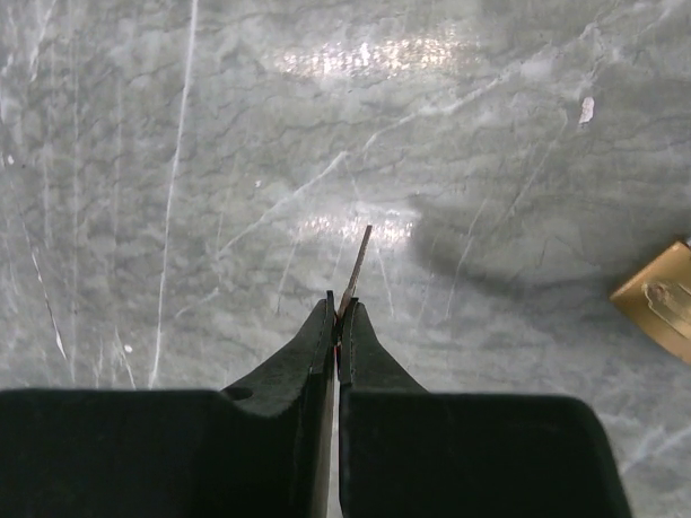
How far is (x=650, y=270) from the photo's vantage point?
12.6 centimetres

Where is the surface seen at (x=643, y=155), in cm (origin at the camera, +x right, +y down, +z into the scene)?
(8.6, -3.0, 12.4)

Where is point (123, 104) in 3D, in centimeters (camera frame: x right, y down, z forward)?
(-11.0, -7.6, 22.0)

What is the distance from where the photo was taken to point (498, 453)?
3.1 cm

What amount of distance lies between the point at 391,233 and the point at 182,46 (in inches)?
4.77

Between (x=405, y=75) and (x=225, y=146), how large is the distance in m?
0.089

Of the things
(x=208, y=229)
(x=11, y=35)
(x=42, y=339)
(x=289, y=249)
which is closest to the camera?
(x=289, y=249)

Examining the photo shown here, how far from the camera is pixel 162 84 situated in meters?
0.203

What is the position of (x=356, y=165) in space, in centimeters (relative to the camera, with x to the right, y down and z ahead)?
(0.4, -3.6, 17.0)

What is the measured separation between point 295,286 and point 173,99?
0.102 metres

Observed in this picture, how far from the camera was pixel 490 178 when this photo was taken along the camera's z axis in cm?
14.7

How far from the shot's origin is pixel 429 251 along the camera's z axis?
167 mm

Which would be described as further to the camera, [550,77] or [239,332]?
[239,332]

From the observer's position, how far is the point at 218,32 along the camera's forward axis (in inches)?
7.07

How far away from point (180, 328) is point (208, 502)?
241mm

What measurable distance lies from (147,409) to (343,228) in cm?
15.1

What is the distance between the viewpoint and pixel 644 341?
0.140 metres

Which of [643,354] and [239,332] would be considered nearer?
[643,354]

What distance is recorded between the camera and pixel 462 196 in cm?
15.4

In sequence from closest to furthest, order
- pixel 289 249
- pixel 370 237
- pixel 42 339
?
pixel 370 237 < pixel 289 249 < pixel 42 339

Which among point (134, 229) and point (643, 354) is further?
point (134, 229)

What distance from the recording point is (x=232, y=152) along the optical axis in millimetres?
197

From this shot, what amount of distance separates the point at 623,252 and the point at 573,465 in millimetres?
127
